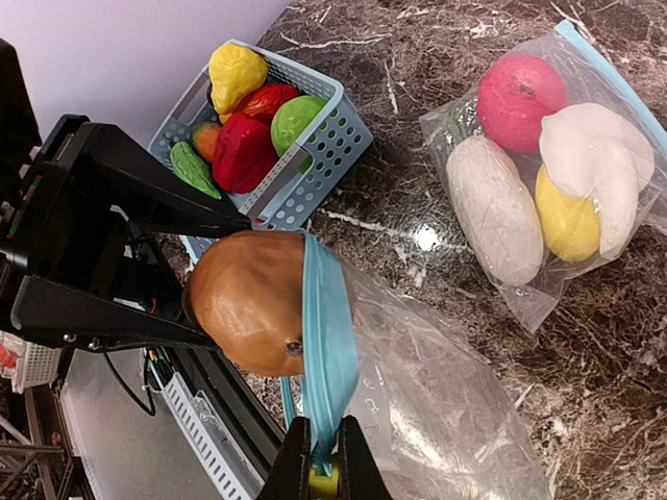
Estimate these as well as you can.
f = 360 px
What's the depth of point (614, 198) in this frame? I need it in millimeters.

Depth: 142 mm.

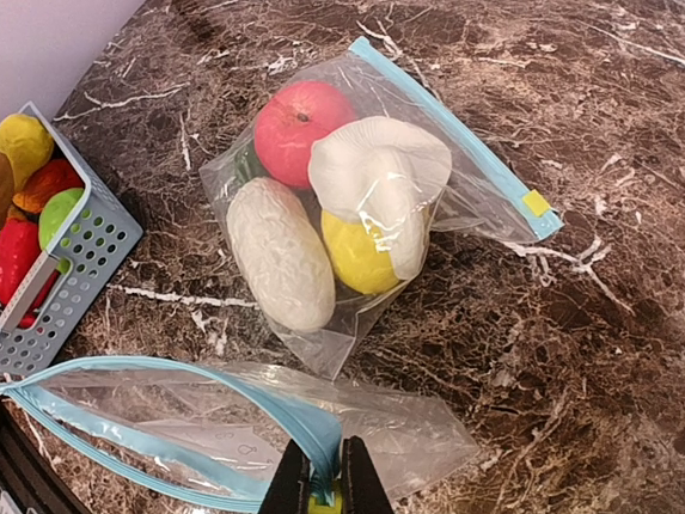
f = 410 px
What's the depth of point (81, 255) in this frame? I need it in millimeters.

Depth: 289 mm.

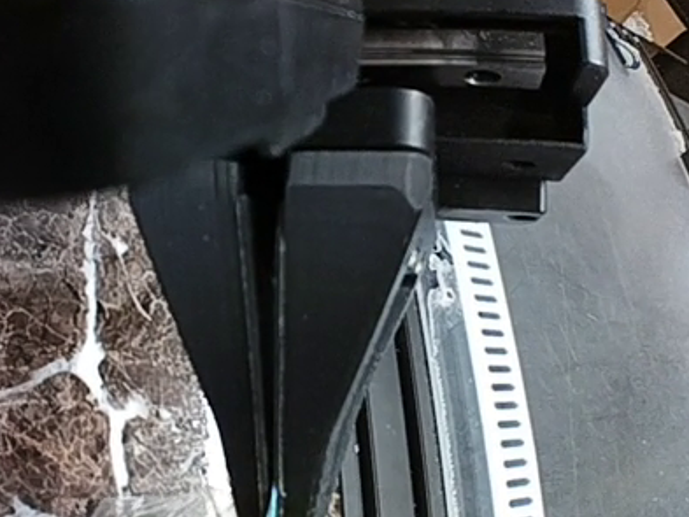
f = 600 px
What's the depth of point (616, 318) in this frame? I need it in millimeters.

Depth: 414 mm.

